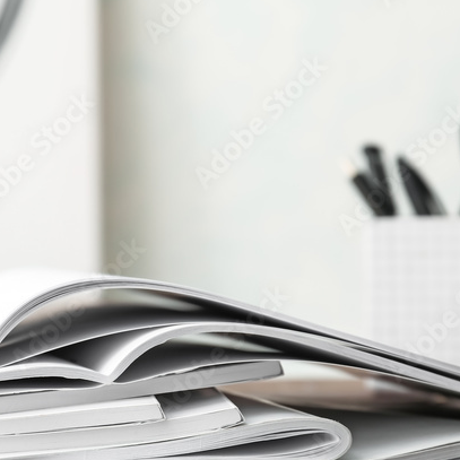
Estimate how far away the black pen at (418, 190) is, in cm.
79.6
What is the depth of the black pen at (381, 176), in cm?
81.3
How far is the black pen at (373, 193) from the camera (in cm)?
79.7
